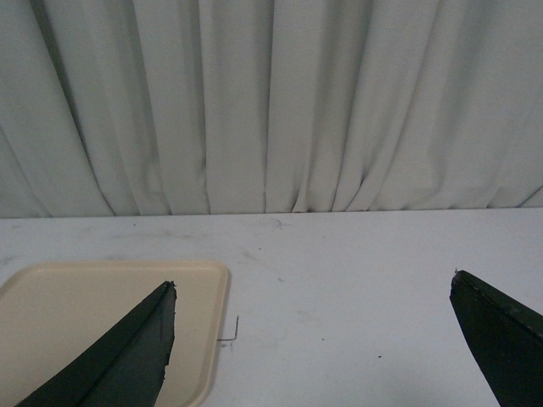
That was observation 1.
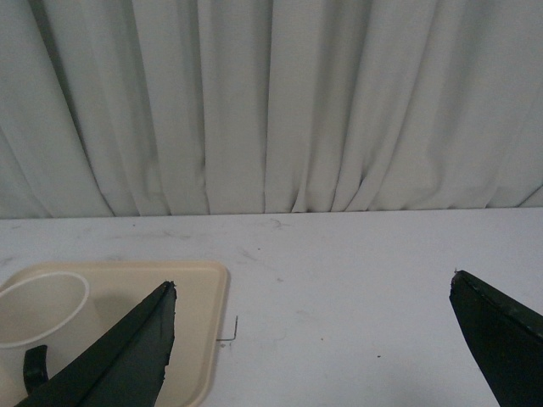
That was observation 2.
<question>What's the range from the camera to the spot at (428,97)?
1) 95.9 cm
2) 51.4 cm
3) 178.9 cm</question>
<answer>2) 51.4 cm</answer>
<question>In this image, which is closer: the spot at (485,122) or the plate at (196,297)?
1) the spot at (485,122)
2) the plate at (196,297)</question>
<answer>2) the plate at (196,297)</answer>
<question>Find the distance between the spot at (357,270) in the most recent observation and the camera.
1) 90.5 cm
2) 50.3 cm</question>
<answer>2) 50.3 cm</answer>
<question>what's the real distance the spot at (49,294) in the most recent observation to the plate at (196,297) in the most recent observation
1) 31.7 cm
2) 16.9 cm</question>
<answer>2) 16.9 cm</answer>
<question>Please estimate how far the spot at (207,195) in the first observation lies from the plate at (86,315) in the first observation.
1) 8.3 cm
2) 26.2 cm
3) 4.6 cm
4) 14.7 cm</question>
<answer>2) 26.2 cm</answer>
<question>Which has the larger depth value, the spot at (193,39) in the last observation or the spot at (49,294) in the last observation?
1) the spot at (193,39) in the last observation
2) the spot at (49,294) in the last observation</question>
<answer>1) the spot at (193,39) in the last observation</answer>
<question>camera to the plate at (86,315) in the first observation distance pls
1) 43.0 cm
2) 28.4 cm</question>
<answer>1) 43.0 cm</answer>
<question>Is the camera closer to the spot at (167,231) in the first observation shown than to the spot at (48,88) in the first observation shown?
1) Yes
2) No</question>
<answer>2) No</answer>
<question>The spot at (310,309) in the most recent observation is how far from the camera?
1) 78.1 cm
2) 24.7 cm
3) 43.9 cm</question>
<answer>3) 43.9 cm</answer>
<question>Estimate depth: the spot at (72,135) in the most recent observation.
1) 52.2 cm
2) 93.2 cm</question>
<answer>1) 52.2 cm</answer>
